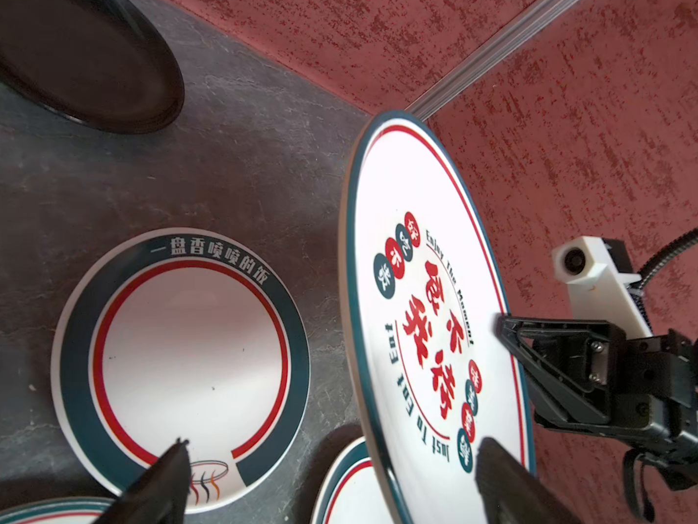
How much should the hand move in the plane at right angles to the fingers to point right at the glossy black round plate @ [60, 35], in centimeters?
=> 20.4 cm to the left, 12.4 cm up
i need the depth for the glossy black round plate
Answer in centimeters.
=> 25.2 cm
